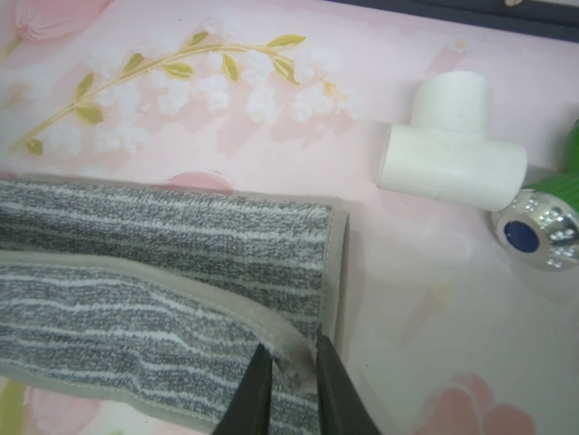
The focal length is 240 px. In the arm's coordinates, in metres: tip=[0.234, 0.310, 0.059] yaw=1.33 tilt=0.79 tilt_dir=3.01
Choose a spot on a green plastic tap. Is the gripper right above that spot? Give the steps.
Green plastic tap: at (571, 213)
Spot straight below the gripper: (293, 352)
Error right in the picture ≈ 0.115 m
Error up in the picture ≈ 0.050 m
Picture right, in the arm's axes = (cos(yaw), sin(yaw)) = (cos(1.33), sin(1.33)) = (0.238, 0.971)
Picture up, in the arm's axes = (-sin(yaw), cos(yaw)) = (-0.971, 0.238)
Move = error right × picture right + error up × picture up = 0.115 × (0.238, 0.971) + 0.050 × (-0.971, 0.238) = (-0.021, 0.124) m
New position = tip + move = (0.234, 0.310) + (-0.021, 0.124) = (0.213, 0.434) m
Length of the move = √((-0.021)² + 0.124²) = 0.126 m
Lined up (within 0.02 m)? 0.126 ≥ 0.02, so no
